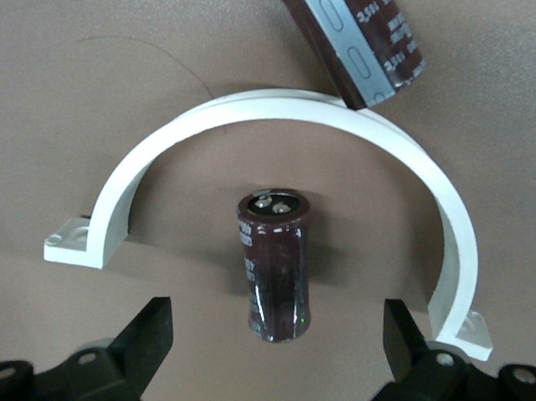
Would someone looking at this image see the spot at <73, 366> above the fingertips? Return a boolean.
false
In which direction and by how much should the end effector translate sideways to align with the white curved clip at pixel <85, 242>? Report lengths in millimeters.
81 mm to the left
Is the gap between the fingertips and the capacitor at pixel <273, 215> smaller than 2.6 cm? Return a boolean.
false
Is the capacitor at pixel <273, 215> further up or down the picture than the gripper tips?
up
